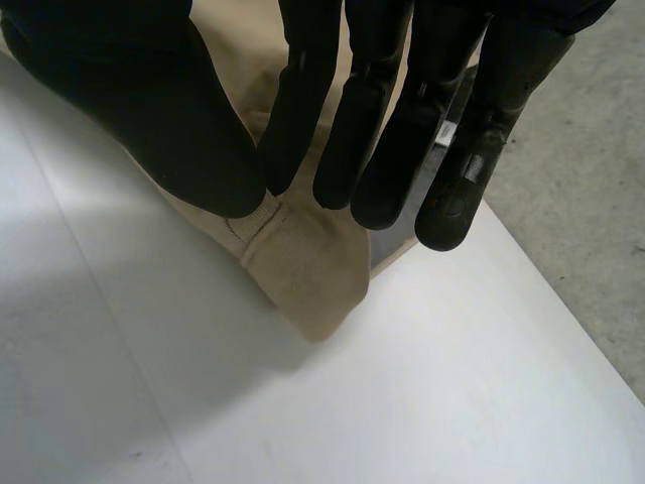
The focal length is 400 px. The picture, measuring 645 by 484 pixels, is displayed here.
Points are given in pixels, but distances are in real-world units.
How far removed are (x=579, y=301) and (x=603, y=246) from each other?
7.9cm

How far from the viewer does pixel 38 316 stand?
0.166 meters

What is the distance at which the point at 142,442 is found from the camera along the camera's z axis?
165mm

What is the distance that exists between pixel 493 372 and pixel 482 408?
0.045 metres

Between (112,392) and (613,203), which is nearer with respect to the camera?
(112,392)

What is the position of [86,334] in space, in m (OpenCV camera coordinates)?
(-0.102, 0.042, 0.173)

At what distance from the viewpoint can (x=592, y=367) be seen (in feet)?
1.545

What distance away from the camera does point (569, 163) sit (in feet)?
1.657

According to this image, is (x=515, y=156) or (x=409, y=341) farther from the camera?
(x=515, y=156)

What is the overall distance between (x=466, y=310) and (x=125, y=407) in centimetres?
29.8

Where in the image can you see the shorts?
(303, 262)

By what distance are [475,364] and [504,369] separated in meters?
0.042

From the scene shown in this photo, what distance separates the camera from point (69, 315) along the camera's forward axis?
173mm

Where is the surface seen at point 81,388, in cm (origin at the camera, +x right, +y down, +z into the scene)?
(-9.8, 6.2, 16.2)

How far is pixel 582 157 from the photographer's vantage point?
497 millimetres

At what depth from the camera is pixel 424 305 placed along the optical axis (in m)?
0.335

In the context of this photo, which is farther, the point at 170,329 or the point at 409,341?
the point at 409,341

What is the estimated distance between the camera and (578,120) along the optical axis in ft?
1.618
